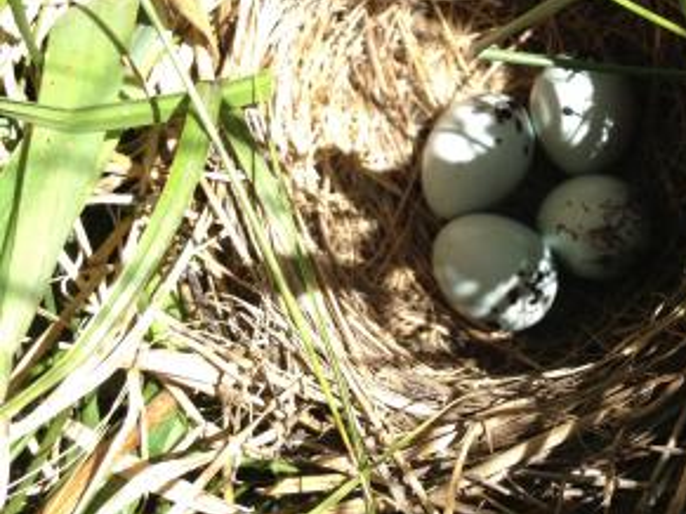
> Along the viewing direction, how far away is the speckled egg @ 496,272? [mm] Format: JSON
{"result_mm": 407}
> Quick check: width of the speckled egg @ 496,272? [mm] Format: JSON
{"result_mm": 20}
